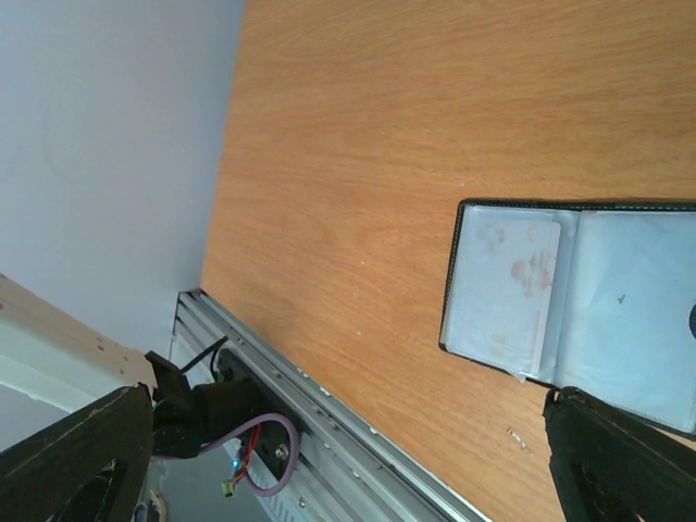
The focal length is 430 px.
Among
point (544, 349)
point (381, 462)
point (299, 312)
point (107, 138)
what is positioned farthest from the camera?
point (107, 138)

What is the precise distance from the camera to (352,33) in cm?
40.6

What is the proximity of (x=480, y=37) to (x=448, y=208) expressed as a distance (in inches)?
4.67

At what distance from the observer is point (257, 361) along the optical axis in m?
0.510

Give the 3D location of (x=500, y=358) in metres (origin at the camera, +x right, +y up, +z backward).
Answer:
(0.093, -0.060, -0.254)

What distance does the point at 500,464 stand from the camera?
258 millimetres

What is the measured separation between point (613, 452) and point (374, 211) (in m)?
0.303

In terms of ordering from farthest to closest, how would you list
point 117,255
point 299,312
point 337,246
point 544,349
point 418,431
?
point 117,255 > point 299,312 > point 337,246 > point 418,431 > point 544,349

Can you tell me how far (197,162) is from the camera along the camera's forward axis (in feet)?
2.277

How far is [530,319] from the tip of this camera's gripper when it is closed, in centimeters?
18.0

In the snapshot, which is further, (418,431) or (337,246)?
(337,246)

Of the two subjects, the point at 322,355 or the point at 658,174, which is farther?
the point at 322,355

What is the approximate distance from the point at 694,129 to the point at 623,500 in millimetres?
197

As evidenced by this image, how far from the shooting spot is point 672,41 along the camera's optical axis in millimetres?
204

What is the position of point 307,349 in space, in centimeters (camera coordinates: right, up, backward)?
(-3.8, -9.2, -43.0)

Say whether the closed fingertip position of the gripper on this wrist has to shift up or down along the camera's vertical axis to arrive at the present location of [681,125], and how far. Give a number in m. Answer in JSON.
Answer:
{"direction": "up", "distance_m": 0.096}

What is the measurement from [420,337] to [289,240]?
0.684 feet

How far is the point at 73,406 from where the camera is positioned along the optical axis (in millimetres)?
342

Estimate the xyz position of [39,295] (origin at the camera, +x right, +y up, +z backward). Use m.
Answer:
(-0.444, -0.054, -0.615)

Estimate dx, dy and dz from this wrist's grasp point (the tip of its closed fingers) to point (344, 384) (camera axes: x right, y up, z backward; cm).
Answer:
(-0.1, -7.9, -28.5)

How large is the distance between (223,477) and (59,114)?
0.534m

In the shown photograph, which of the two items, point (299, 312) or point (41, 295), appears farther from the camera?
point (41, 295)

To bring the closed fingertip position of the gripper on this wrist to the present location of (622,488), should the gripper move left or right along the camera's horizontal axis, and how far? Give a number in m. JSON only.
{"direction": "right", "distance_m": 0.045}

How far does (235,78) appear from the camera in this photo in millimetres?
622

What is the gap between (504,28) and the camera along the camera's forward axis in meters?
0.278

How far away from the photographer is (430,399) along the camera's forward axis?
304 mm

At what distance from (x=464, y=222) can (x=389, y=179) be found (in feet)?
0.308
